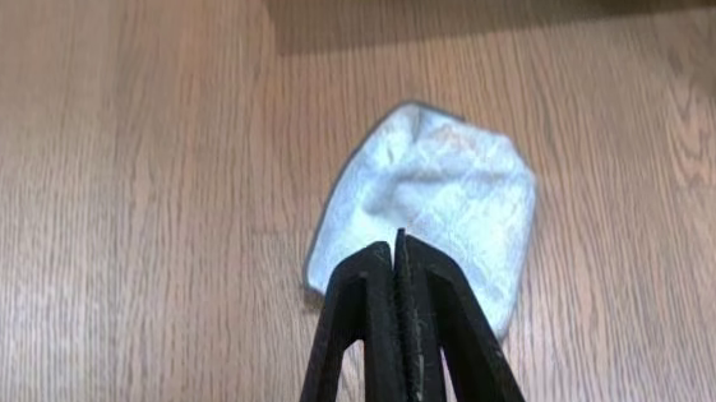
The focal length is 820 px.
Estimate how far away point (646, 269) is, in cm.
71.1
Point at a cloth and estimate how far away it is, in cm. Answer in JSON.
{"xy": [434, 190], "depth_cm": 69.8}
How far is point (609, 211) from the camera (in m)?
0.73
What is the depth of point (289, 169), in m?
0.77
